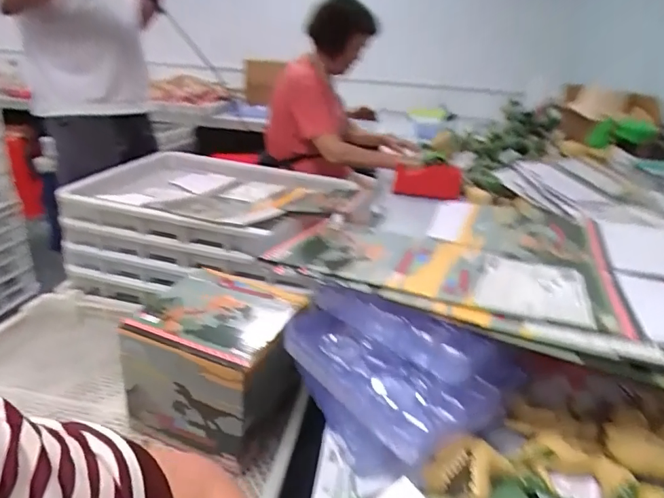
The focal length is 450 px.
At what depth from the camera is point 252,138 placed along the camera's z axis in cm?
208.0

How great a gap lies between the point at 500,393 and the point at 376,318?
5.89 inches

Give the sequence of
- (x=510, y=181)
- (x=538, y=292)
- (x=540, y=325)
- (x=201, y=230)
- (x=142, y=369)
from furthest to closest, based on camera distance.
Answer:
(x=510, y=181), (x=201, y=230), (x=142, y=369), (x=538, y=292), (x=540, y=325)

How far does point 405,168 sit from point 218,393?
2.848ft

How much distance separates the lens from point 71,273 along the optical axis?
1078 millimetres

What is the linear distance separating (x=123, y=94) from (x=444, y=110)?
1.451 meters

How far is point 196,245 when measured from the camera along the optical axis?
0.984m

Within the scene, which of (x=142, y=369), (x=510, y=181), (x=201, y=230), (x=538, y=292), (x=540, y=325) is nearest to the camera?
(x=540, y=325)

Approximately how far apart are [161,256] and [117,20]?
0.714 m

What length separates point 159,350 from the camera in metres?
0.653

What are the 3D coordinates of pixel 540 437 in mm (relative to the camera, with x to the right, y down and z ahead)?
(217, 196, 468)

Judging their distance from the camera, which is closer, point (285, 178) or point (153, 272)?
point (153, 272)

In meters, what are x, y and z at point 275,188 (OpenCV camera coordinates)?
(-0.163, -0.172, 1.292)

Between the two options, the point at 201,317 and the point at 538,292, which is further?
the point at 201,317

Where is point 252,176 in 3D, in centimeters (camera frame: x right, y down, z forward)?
(-23.0, -21.1, 130.1)

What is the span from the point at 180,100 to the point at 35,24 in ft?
3.398

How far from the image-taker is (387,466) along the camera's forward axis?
43.9 cm

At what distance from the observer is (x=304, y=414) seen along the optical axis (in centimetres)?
70.4

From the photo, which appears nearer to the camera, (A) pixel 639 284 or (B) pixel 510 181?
(A) pixel 639 284

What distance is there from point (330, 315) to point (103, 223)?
0.687 meters

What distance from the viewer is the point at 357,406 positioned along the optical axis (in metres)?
0.466

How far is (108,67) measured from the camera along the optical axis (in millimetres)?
1298

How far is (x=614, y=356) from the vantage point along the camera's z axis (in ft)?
1.304
